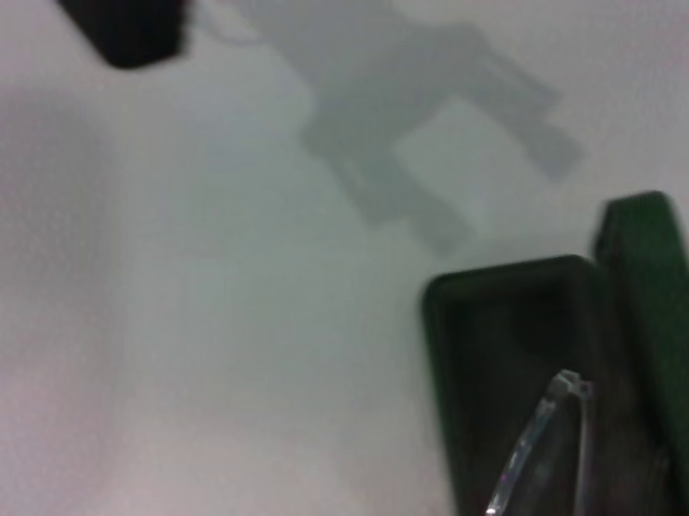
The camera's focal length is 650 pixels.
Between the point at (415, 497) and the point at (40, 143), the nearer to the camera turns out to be the point at (415, 497).
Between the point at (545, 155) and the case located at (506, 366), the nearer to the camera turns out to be the case located at (506, 366).
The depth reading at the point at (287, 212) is 26.4 cm.
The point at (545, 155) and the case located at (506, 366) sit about 9.5 cm from each other.
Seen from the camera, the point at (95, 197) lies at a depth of 26.3 cm.
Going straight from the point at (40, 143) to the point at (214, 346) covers 11.3 cm.
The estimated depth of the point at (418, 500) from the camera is 23.3 cm.
